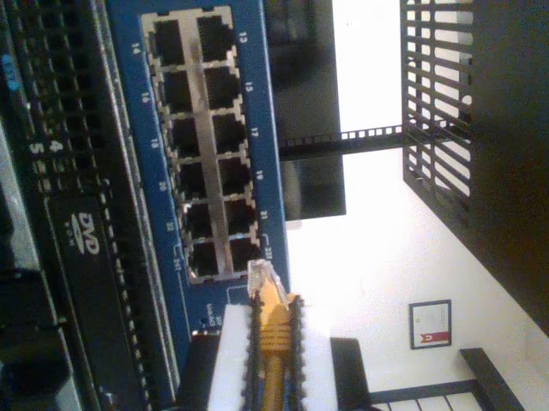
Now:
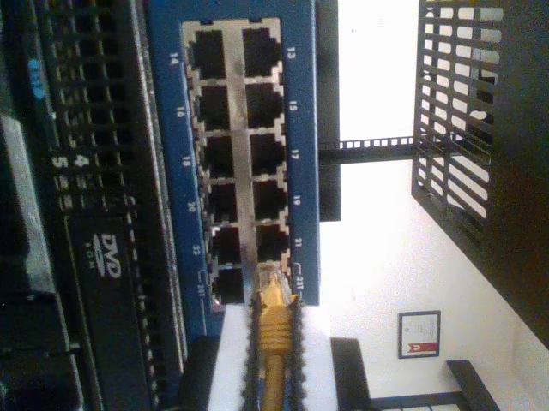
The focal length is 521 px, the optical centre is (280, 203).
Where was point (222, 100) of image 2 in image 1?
[185, 85]
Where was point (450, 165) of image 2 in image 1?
[436, 148]
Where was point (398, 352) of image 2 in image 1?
[410, 343]
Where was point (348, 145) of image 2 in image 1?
[345, 136]
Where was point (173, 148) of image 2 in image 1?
[141, 132]
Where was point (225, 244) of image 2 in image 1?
[197, 220]
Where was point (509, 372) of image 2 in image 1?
[523, 357]
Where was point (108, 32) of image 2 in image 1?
[72, 27]
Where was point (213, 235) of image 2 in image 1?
[184, 211]
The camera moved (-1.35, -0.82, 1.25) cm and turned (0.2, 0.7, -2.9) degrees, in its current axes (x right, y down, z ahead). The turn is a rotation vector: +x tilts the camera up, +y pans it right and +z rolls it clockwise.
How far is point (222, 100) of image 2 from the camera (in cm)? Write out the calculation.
Same point in image 1: (185, 85)
Lens distortion: small
Corrected for the turn = (185, 85) rotated by (-0.2, -0.7, 2.9) degrees = (185, 82)
Parallax in x = 185 - 222 = -37 px
Pixels from centre = 185 - 280 = -95 px
Depth = (focal length * move right - pixels from centre * move ahead) / parallax = (521 * (-1.35) - (-95) * 1.25) / (-37) = (-703.35 - (-118.75)) / (-37) = -584.6 / (-37) = 15.8 cm
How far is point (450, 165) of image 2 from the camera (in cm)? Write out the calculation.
Same point in image 1: (436, 148)
Lens distortion: small
Corrected for the turn = (436, 148) rotated by (-0.2, -0.7, 2.9) degrees = (432, 158)
Parallax in x = 432 - 450 = -18 px
Pixels from centre = 432 - 280 = 152 px
Depth = (focal length * move right - pixels from centre * move ahead) / parallax = (521 * (-1.35) - 152 * 1.25) / (-18) = (-703.35 - 190) / (-18) = -893.35 / (-18) = 49.6 cm
